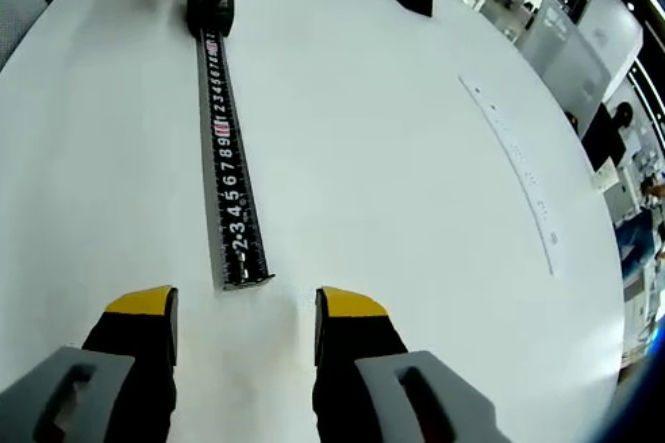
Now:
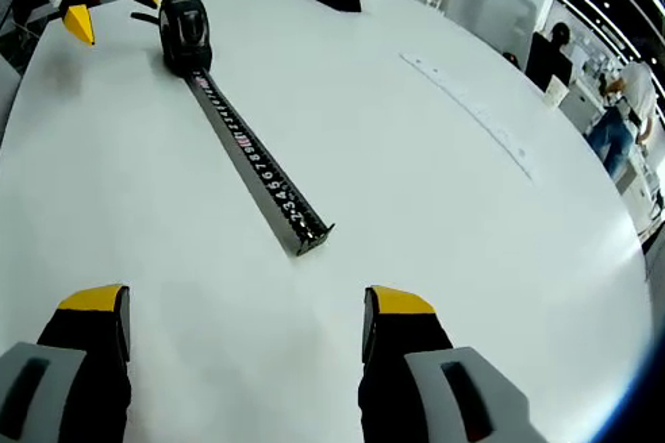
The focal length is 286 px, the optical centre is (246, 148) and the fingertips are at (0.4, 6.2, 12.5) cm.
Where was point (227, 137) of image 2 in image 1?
[206, 119]
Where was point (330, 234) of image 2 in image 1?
[270, 281]
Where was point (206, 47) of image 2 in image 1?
[228, 9]
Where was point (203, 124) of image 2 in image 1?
[192, 98]
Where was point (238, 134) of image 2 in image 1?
[220, 119]
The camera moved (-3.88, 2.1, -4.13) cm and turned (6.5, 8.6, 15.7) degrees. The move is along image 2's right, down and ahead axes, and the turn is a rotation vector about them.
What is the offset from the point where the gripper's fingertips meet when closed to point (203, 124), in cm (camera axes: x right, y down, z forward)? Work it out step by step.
Same point in image 1: (192, 98)
Lens distortion: small
Without the rotation = (192, 98) rotated by (-6.5, -8.6, -15.7) degrees = (140, 152)
Disparity in x = 140 - 203 = -63 px
Pixels from centre = 140 - 246 = -106 px
Depth = (focal length * move right - pixels from centre * move ahead) / disparity = (286 * (-3.88) - (-106) * (-4.13)) / (-63) = (-1109.68 - 437.78) / (-63) = -1547.46 / (-63) = 24.6 cm
Right of the camera = (x - centre x) * depth / focal length = (203 - 246) * 24.6 / 286 = -3.7 cm
Down from the camera = (y - centre y) * depth / focal length = (124 - 148) * 24.6 / 286 = -2.1 cm
Offset = (right, down, depth) - fingertips = (-3.7, -2.1, 24.6) - (0.4, 6.2, 12.5) = (-4.1, -8.3, 12.1) cm
Between the fingers? no
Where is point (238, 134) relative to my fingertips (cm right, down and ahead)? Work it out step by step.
Same point in image 1: (220, 119)
Lens distortion: small
Without the rotation = (220, 119) rotated by (-6.5, -8.6, -15.7) degrees = (174, 165)
Disparity in x = 174 - 238 = -64 px
Pixels from centre = 174 - 246 = -72 px
Depth = (focal length * move right - pixels from centre * move ahead) / disparity = (286 * (-3.88) - (-72) * (-4.13)) / (-64) = (-1109.68 - 297.36) / (-64) = -1407.04 / (-64) = 22.0 cm
Right of the camera = (x - centre x) * depth / focal length = (238 - 246) * 22.0 / 286 = -0.6 cm
Down from the camera = (y - centre y) * depth / focal length = (134 - 148) * 22.0 / 286 = -1.1 cm
Offset = (right, down, depth) - fingertips = (-0.6, -1.1, 22.0) - (0.4, 6.2, 12.5) = (-1.0, -7.3, 9.5) cm
Between the fingers? no
